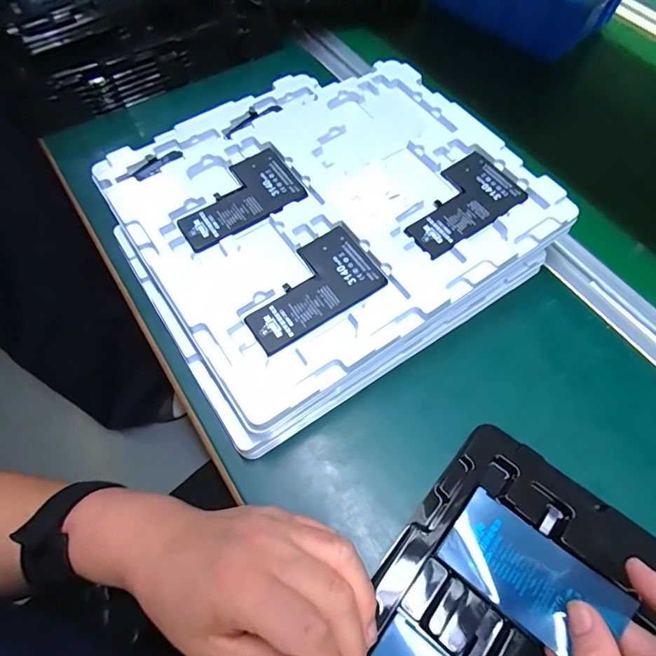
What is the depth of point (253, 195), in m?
0.327
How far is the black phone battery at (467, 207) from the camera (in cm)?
32.5
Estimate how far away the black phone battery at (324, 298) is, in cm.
29.5
